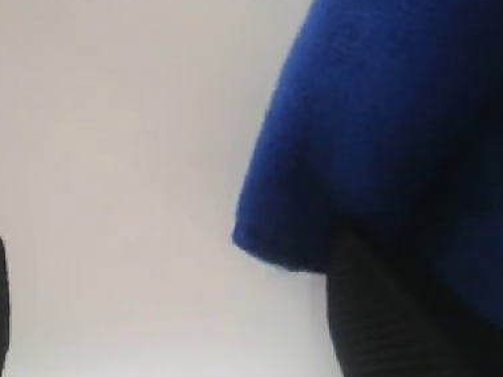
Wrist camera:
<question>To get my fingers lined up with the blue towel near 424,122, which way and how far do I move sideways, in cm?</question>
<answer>4.3 cm right</answer>
